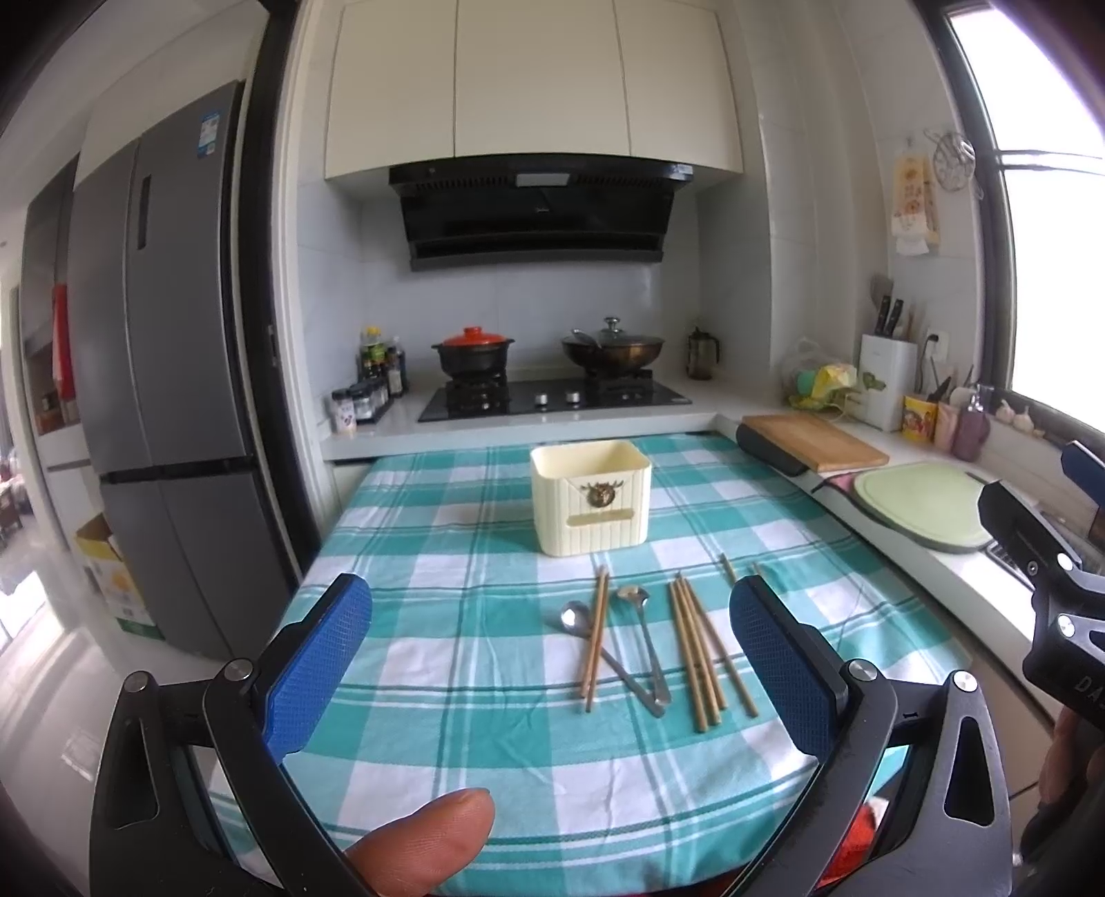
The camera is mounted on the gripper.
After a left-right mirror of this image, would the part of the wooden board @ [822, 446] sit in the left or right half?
Left.

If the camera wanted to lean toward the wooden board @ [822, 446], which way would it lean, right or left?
Right.

